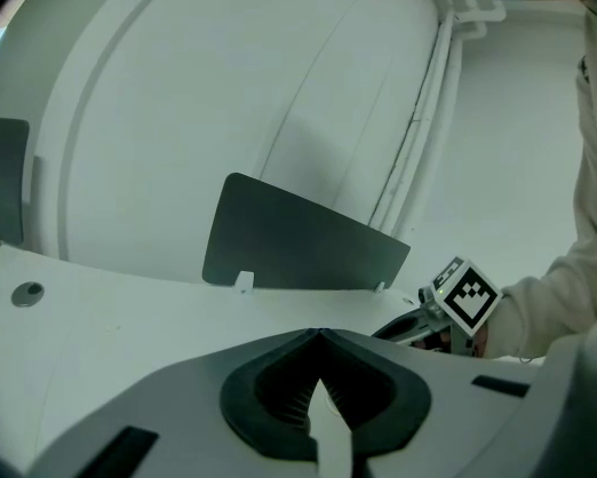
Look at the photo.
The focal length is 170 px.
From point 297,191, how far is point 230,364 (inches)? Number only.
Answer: 16.7
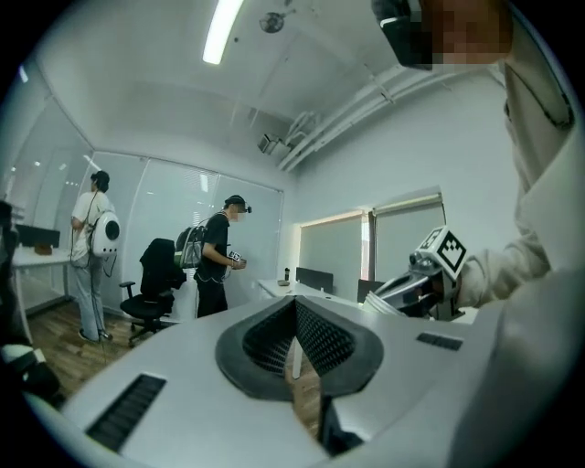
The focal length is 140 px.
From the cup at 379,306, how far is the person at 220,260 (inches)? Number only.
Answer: 45.2
